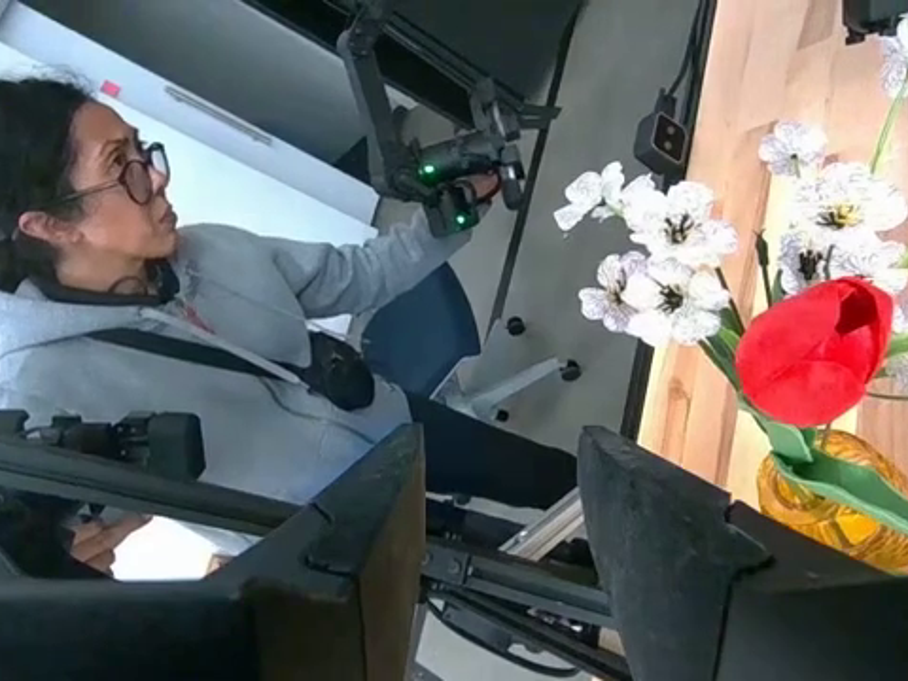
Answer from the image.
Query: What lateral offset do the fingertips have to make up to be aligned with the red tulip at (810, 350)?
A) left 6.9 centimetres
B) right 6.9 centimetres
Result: B)
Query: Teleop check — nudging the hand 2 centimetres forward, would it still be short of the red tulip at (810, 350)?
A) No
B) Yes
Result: B)
